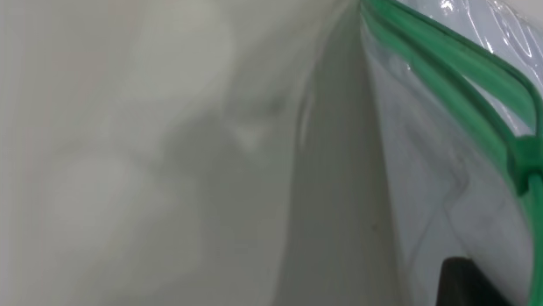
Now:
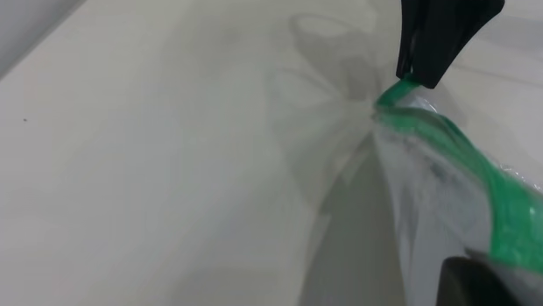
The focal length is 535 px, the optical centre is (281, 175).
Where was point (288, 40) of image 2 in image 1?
out of view
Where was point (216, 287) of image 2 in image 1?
[91, 189]
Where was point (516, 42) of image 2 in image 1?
out of view
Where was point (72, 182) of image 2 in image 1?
out of view
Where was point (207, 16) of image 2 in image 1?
out of view
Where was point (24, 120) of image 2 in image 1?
out of view
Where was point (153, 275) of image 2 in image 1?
[1, 168]
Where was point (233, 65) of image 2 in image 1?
out of view
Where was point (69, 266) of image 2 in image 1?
out of view
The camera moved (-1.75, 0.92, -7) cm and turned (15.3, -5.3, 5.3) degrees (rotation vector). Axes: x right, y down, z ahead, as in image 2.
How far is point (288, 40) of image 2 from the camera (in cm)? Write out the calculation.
In image 1: out of view, so can't triangulate
Estimated depth ≈ 45.3 cm
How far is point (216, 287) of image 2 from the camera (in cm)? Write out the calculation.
In image 1: (91, 189)
Lens distortion: small
Without the rotation = (91, 189) rotated by (-15.3, 5.3, -5.3) degrees = (147, 350)
Shift in x = 147 − 216 = -69 px
Pixels from centre = 147 − 281 = -134 px
Depth = (focal length × move right − pixels from centre × move ahead) ÷ shift = (535 × (-1.75) − (-134) × (-7)) ÷ (-69) = (-936.25 − 938) ÷ (-69) = -1874.25 ÷ (-69) = 27.2 cm
